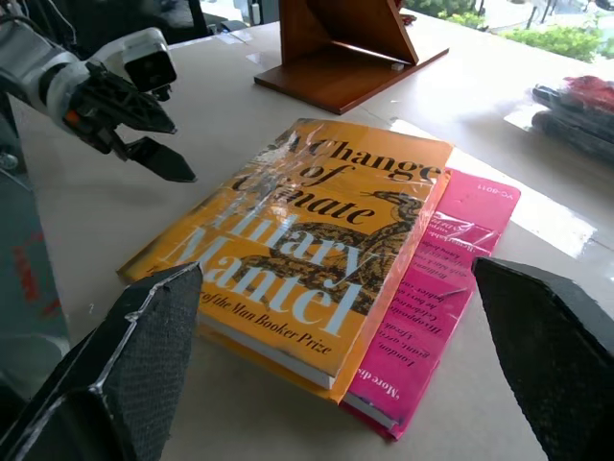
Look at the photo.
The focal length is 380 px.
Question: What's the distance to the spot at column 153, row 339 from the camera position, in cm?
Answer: approximately 7.1 centimeters

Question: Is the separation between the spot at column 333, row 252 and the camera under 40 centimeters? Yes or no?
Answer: yes

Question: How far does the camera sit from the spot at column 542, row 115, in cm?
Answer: approximately 39.8 centimeters

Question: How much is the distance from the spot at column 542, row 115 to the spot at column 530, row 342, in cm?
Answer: approximately 41.1 centimeters

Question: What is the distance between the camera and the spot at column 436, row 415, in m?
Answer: approximately 0.204 meters

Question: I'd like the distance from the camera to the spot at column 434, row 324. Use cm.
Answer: approximately 21.4 centimeters

